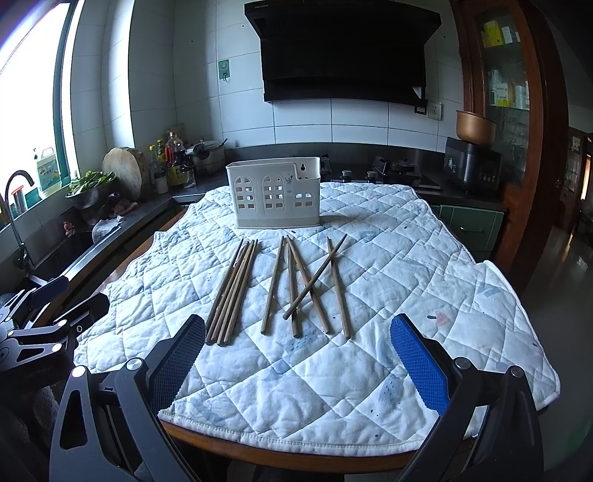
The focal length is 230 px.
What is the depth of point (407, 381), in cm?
18.8
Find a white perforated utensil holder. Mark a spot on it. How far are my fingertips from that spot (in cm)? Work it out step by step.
Where the fingertips would meet: pixel (297, 315), depth ~ 12.9 cm
White perforated utensil holder: pixel (276, 198), depth ~ 46.4 cm
Forward = object depth - fingertip depth = 46.4 - 12.9 = 33.5 cm
Right of the fingertips ~ -4.0 cm
Down from the fingertips ~ -14.8 cm
Straight-line distance = sqrt(forward**2 + right**2 + down**2) = sqrt(33.5**2 + (-4.0)**2 + (-14.8)**2) = 36.8 cm
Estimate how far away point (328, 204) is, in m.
0.61
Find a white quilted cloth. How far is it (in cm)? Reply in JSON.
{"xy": [426, 282], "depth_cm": 31.9}
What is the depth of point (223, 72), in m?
1.00
